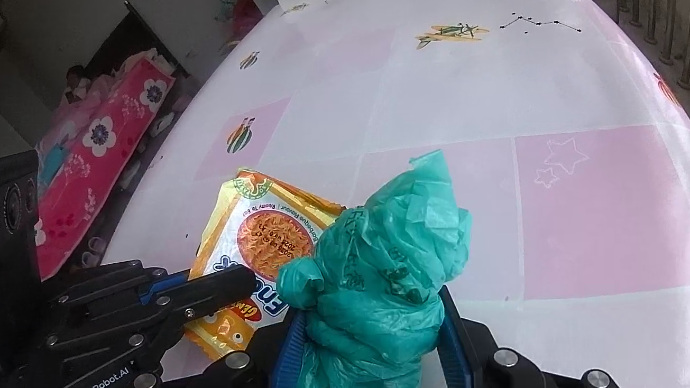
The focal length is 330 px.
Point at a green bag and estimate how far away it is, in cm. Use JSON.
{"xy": [383, 250], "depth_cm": 8.5}
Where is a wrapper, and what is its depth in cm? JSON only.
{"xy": [261, 233], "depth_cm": 16.3}
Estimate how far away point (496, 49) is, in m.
0.227
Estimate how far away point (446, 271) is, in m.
0.088
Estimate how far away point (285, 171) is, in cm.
23.9
